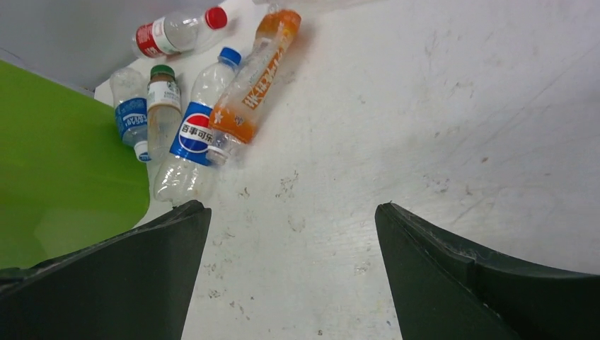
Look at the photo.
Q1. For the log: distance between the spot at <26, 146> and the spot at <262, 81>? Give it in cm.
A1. 33 cm

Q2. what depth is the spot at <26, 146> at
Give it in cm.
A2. 40 cm

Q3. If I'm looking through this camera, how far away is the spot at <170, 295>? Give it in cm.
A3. 11 cm

